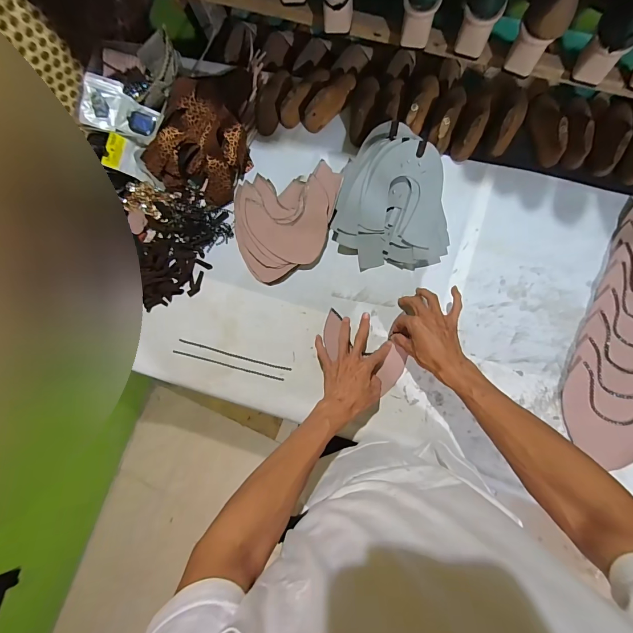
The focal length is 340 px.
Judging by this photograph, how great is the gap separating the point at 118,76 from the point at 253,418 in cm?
121.9

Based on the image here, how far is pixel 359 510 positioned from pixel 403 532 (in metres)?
0.060

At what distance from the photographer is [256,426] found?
57.43 inches

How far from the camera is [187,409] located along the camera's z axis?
1509 mm

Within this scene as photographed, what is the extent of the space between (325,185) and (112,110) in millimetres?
469

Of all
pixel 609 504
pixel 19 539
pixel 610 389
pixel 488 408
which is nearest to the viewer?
pixel 609 504

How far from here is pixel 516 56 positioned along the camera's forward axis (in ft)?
1.705

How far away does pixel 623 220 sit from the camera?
602 millimetres

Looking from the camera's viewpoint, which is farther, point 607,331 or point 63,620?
point 63,620

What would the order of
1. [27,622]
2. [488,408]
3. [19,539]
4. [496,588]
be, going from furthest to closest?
[27,622] > [19,539] > [488,408] > [496,588]

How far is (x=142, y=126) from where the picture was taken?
27.51 inches

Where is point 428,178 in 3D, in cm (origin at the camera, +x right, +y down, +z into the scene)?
(19.2, -23.7, 57.5)

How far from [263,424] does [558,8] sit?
57.12 inches

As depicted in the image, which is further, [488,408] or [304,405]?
[304,405]

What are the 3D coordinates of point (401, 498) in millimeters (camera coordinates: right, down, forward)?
(93, 198, 365)

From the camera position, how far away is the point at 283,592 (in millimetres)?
281

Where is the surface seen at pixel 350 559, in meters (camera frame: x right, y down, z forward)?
(0.029, 0.205, 0.283)

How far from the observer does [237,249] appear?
69.9 centimetres

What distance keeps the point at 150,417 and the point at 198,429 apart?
0.696 feet

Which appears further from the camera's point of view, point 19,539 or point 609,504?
point 19,539

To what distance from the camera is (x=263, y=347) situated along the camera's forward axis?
67.0 cm

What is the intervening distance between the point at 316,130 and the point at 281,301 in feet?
1.177

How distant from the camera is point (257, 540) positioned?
1.149 ft
